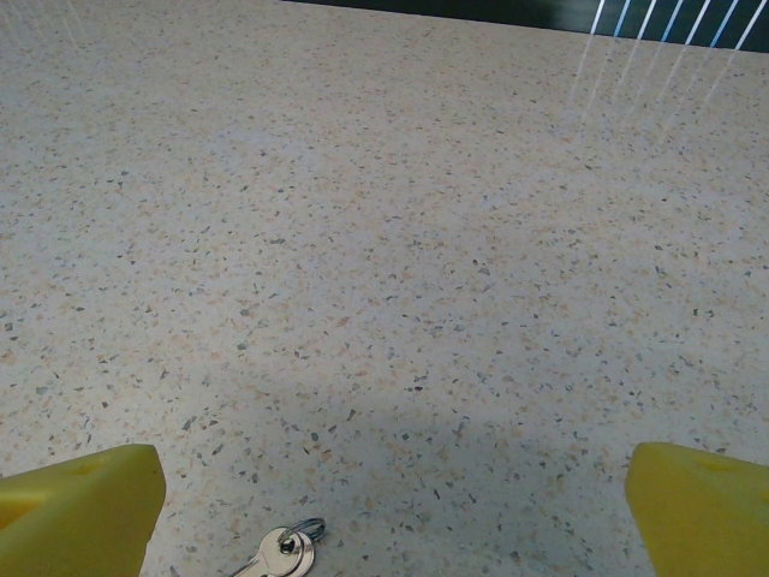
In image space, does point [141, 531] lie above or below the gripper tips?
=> below
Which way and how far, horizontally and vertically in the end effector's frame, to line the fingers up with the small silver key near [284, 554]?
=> left 0.034 m, down 0.068 m
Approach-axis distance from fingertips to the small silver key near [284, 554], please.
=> 0.028 m
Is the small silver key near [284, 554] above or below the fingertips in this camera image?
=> below
